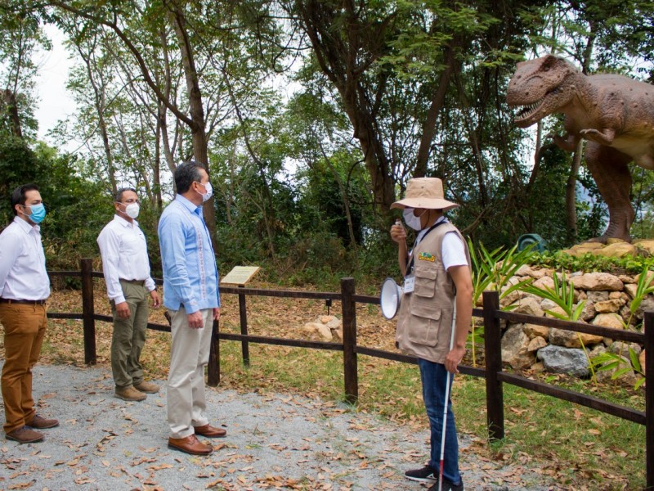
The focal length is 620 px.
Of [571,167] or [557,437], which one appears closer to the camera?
[557,437]

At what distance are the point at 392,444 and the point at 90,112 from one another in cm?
1963

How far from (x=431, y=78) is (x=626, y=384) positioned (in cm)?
851

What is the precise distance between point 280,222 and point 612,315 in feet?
30.9

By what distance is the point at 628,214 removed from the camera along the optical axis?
8.40m

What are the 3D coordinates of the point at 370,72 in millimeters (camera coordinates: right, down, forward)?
(966, -3819, 13648)

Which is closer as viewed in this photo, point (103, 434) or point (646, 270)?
point (103, 434)

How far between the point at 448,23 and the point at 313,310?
537cm

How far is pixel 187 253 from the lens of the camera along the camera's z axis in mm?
4328

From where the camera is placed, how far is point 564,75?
7258mm

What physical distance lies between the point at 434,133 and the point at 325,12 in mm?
3483

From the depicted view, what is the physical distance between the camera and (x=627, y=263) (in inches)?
285

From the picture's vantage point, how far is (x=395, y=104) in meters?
13.9

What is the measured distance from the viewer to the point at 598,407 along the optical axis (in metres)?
3.85

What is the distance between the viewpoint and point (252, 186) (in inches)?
614

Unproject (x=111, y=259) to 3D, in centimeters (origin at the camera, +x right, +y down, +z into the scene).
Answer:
(-188, 12, 540)

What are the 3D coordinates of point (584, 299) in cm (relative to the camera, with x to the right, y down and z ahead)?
(294, 62, 705)

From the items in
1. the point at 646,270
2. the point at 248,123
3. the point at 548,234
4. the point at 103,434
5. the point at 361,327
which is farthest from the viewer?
the point at 248,123

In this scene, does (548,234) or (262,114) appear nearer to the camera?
(548,234)

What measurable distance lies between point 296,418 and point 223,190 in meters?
16.7

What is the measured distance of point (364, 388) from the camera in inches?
244

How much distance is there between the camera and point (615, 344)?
6.60 metres

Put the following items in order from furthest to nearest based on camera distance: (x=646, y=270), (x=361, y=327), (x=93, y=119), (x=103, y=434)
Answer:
(x=93, y=119) > (x=361, y=327) > (x=646, y=270) > (x=103, y=434)
